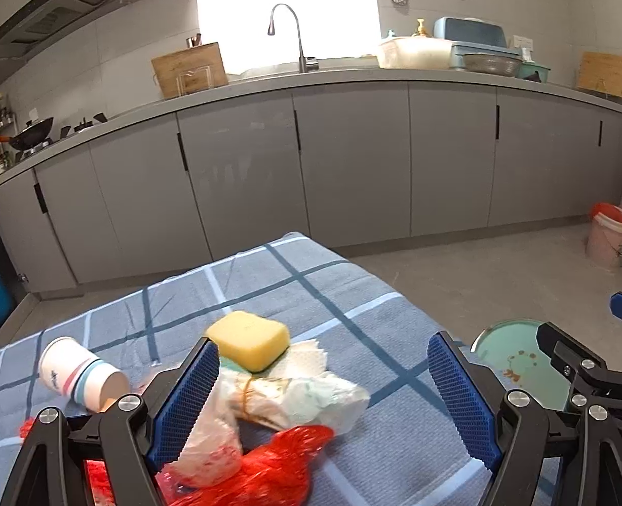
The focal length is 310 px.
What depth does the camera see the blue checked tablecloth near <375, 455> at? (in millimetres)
200 mm

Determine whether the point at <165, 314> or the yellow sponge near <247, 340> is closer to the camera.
the yellow sponge near <247, 340>

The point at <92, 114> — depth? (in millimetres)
1384 mm

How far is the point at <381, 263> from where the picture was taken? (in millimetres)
1296 mm

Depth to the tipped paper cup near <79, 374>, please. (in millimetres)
219 mm

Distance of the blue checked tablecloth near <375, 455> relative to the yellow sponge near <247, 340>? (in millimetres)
143 mm

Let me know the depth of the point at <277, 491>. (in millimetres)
153 mm

